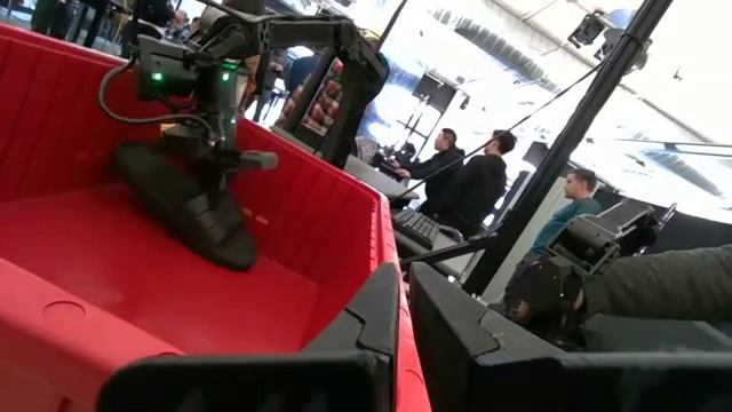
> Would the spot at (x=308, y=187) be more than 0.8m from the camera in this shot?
No.
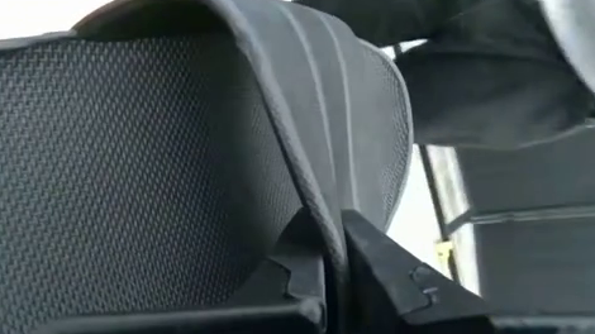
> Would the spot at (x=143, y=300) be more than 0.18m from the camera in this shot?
No.
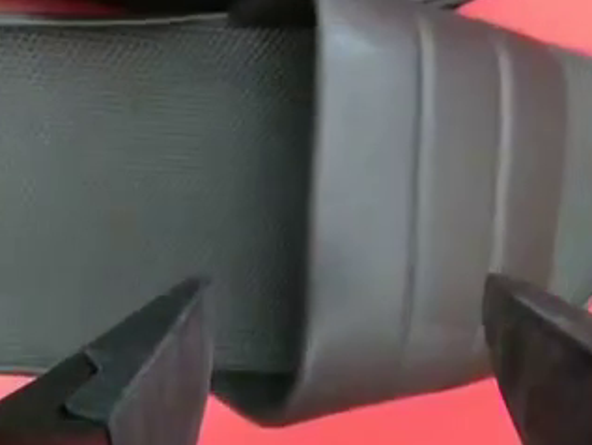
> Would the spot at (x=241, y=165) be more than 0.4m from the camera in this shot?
No.
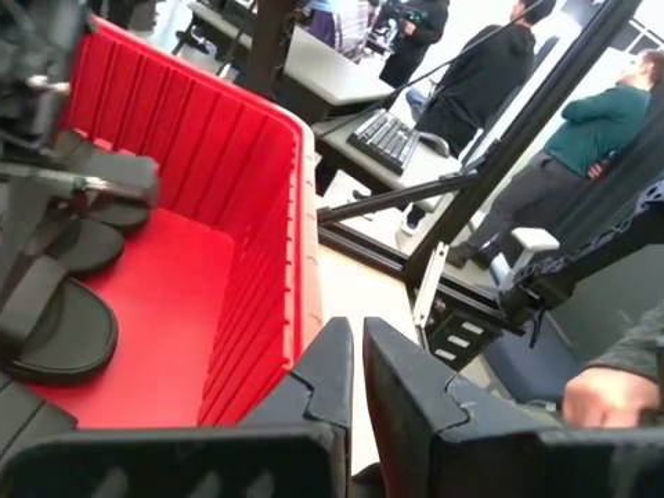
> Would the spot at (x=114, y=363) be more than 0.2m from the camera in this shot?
Yes.
